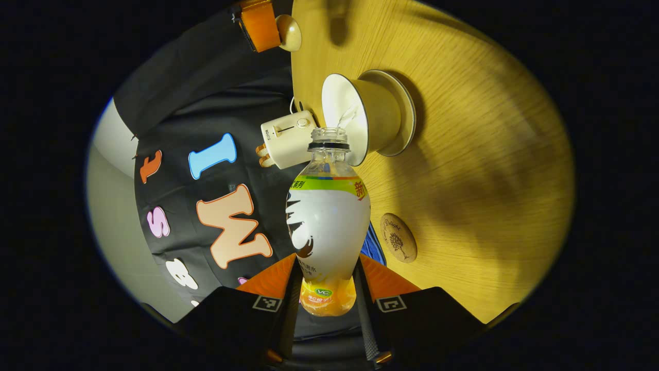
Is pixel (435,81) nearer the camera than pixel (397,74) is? yep
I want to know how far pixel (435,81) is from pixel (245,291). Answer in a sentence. distance from pixel (435,81) to pixel (245,291) is roughly 225 millimetres
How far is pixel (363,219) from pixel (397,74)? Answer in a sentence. A straight line from pixel (363,219) to pixel (397,74) would be 172 millimetres long.
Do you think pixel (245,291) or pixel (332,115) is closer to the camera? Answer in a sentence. Comparing pixel (245,291) with pixel (332,115), the nearer to the camera is pixel (245,291).
